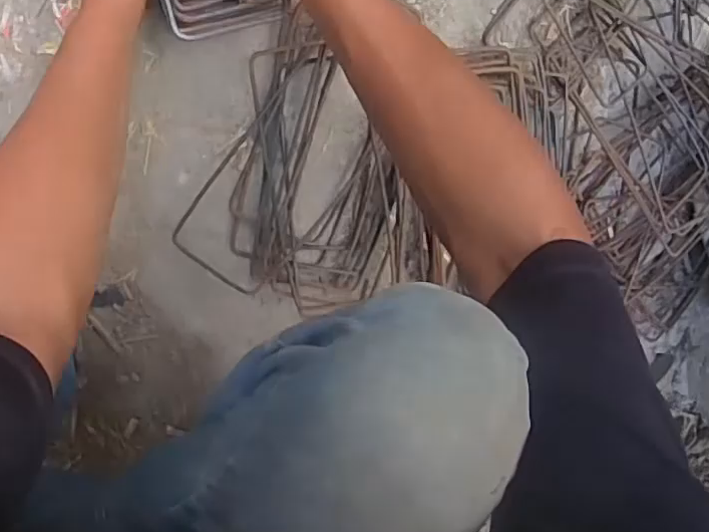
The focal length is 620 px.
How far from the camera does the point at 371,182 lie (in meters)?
0.607

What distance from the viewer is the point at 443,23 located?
573mm

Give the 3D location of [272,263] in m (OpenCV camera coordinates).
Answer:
(-0.078, -0.003, 0.585)

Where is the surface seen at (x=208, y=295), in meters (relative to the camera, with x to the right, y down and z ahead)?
(-0.146, 0.030, 0.611)

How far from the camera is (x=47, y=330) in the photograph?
0.273 m

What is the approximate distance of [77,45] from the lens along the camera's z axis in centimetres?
33.1

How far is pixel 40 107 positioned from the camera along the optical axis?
1.025 ft

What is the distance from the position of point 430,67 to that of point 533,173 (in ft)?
0.273

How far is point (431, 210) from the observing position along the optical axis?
362 mm

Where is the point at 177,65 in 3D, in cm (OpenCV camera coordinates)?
(-15.5, -18.0, 51.8)

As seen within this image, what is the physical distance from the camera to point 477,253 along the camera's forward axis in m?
0.344

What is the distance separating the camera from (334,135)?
58.2cm

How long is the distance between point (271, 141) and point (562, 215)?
1.041ft

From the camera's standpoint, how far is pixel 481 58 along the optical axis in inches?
23.44
